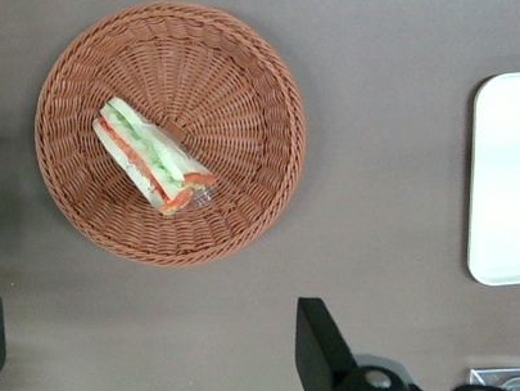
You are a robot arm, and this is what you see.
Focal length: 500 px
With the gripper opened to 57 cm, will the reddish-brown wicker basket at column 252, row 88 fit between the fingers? yep
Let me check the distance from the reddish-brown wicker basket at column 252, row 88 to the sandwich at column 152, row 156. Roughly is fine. roughly 15 cm
